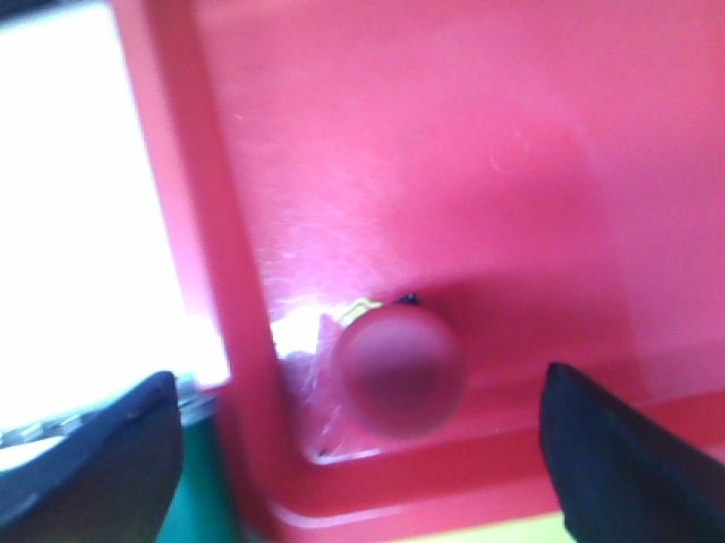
need width of the red button
Measure in metres.
Roughly 0.038 meters
Tell me the distance from the viewpoint to the red tray. Measure in metres.
Roughly 0.228 meters
depth from camera for the red button
Measure in metres.
Roughly 0.155 meters
